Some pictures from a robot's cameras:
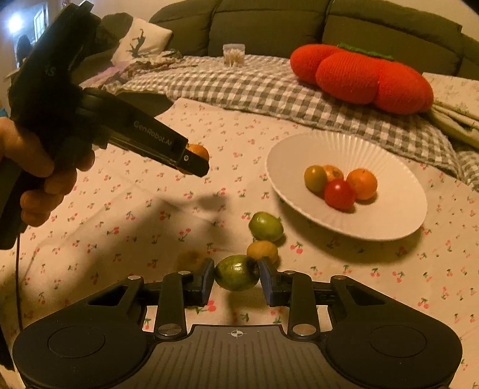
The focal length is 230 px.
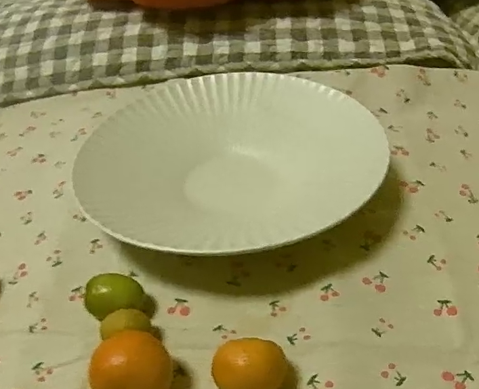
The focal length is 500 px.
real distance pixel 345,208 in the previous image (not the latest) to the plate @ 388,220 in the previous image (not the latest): 2.1 inches
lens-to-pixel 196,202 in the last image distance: 13.8 inches
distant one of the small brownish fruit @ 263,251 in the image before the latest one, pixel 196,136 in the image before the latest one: pixel 196,136 in the image before the latest one
